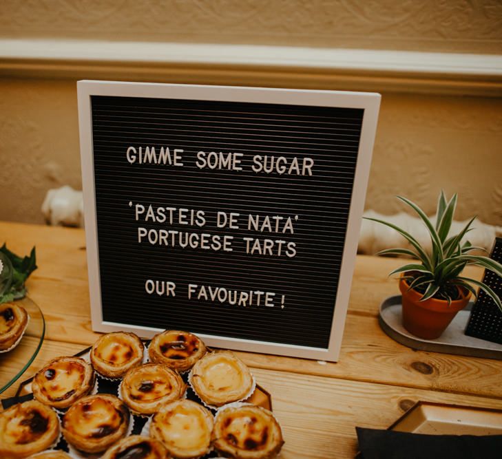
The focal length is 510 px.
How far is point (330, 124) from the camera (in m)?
0.538
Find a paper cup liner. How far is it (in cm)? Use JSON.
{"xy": [234, 401], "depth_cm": 52.5}
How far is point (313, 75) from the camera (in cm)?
84.4
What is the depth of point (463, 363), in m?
0.631
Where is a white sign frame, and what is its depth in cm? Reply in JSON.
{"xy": [232, 97], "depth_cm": 54.1}
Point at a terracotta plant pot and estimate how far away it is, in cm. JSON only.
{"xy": [428, 312], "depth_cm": 62.7}
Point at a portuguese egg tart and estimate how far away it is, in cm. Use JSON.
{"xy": [96, 422], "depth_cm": 48.8}
